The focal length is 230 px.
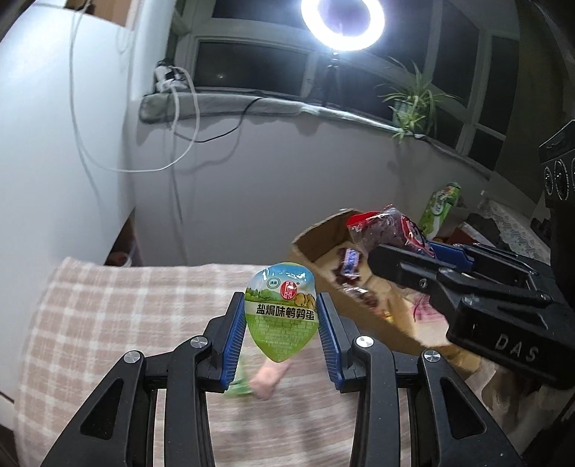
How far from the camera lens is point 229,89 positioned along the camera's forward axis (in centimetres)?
109.0

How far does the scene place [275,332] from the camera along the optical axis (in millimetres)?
110

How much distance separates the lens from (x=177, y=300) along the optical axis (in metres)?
0.231

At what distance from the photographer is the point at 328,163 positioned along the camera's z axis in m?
0.664

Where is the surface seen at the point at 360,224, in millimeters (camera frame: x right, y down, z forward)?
(46, -6, 140)

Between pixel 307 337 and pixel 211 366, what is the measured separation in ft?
0.188

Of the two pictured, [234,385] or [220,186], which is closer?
[234,385]

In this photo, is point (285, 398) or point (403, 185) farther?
point (403, 185)

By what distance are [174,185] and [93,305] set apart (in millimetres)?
468

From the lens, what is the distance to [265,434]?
13.7 cm

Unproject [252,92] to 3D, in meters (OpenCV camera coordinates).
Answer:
(-0.195, -0.795, 1.110)

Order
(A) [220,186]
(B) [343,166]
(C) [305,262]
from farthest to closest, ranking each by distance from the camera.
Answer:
(B) [343,166]
(A) [220,186]
(C) [305,262]

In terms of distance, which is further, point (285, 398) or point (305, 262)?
point (305, 262)

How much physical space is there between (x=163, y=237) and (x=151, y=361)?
0.707m

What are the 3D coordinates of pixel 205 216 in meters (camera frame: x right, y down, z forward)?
(-0.251, -0.054, 0.669)

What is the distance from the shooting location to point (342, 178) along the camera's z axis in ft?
2.306

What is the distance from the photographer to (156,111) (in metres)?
0.448

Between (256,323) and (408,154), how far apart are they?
80.9 centimetres

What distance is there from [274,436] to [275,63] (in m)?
1.484

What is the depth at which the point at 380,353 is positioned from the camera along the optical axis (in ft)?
0.219

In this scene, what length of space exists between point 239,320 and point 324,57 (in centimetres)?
145.5

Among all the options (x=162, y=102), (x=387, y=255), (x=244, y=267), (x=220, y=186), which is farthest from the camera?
(x=220, y=186)

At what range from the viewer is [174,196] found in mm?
607
